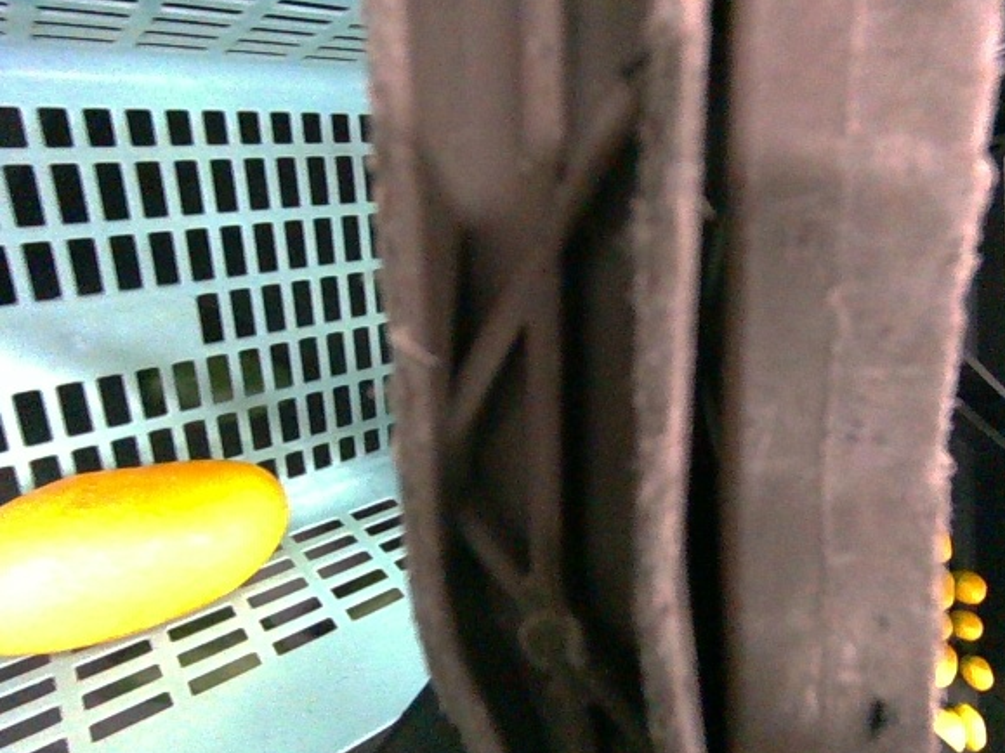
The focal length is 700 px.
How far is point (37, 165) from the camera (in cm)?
23.1
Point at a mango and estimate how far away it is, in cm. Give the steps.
Pixel: (131, 552)
Endpoints: (129, 469), (151, 627)
Span in the image = √((151 - 129)² + (627 - 469)²) = 160 px
Actual span ≈ 5.6 cm
Depth = focal length × actual span / span in the image = 700 × 5.6 / 160 = 24.5 cm
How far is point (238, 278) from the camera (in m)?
0.283
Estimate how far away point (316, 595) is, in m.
0.276
